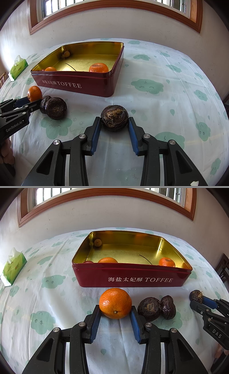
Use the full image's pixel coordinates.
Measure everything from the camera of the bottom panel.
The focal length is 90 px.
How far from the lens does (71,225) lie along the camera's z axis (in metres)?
0.44

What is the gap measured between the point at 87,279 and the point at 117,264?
55mm

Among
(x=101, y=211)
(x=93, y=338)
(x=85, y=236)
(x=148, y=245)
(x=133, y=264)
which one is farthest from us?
(x=101, y=211)

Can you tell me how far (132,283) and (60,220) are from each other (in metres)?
0.64

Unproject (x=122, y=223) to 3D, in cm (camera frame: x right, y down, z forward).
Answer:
(4.9, -41.2, 48.6)

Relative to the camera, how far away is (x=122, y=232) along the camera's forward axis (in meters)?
0.23

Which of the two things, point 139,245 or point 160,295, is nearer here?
point 160,295

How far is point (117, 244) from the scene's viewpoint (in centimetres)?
26.4

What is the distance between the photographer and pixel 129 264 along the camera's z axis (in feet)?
0.41

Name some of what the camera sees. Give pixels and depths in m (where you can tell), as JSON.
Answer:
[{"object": "thin dark stem", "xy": [145, 258], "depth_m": 0.222}, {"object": "green tissue pack", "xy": [13, 267]}]

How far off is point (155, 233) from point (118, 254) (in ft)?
1.17

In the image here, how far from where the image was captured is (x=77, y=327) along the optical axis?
7.1cm

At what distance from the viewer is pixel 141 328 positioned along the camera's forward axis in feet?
0.23

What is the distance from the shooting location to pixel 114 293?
10.3 cm

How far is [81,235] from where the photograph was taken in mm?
338

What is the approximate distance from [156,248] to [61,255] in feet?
1.04

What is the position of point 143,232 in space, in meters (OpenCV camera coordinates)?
(0.152, -0.282, 0.391)

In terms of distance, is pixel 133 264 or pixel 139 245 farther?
pixel 139 245
